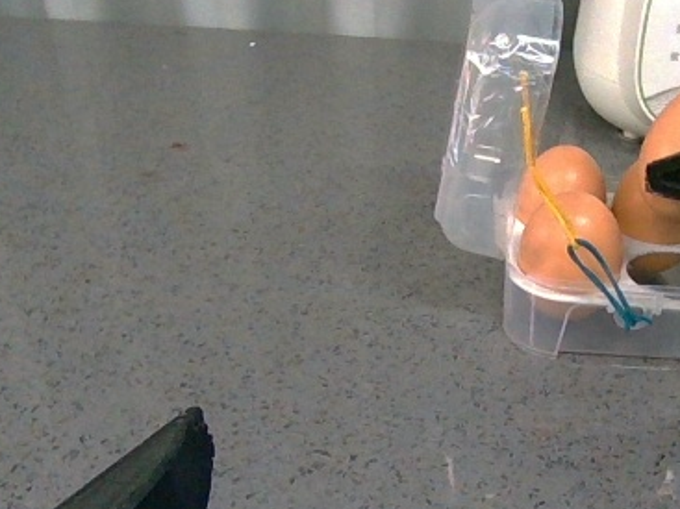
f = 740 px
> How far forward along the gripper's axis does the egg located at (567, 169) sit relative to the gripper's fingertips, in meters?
The egg located at (567, 169): 0.233 m.
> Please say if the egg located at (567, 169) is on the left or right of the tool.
Going by the photo, right.
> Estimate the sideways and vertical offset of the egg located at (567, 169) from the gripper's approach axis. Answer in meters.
Go 0.046 m to the right and 0.052 m down.
